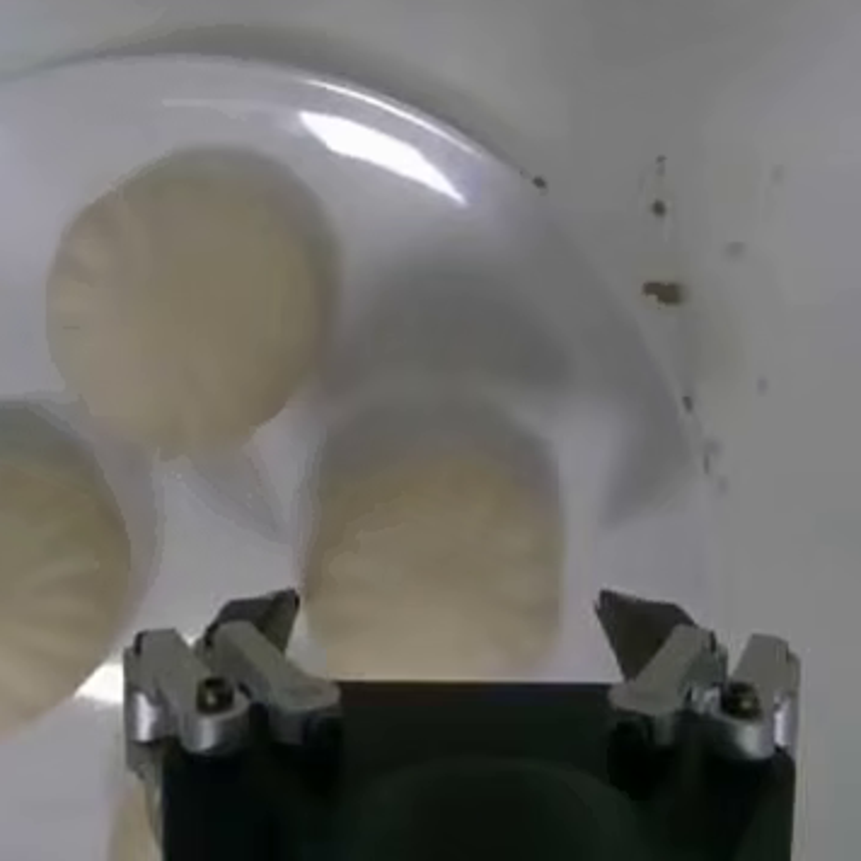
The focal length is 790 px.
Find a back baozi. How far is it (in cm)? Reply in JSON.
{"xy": [436, 540], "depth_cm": 24.0}
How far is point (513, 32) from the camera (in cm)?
26.7
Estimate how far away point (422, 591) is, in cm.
25.8
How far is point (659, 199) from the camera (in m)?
0.27
